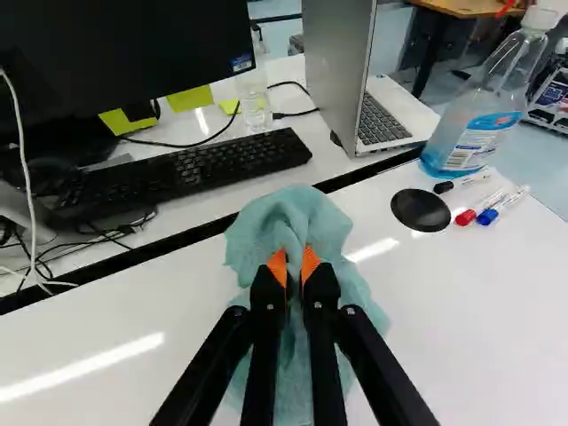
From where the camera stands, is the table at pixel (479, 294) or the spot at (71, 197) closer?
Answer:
The table at pixel (479, 294).
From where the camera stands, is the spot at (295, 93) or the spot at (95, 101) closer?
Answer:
The spot at (95, 101).
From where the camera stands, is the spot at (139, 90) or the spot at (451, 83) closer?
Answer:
The spot at (139, 90).
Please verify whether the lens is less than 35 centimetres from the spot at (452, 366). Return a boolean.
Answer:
True
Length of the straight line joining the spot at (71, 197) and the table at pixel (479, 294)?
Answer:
About 62.3 centimetres.
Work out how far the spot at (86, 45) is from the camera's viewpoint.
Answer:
About 23.5 centimetres.
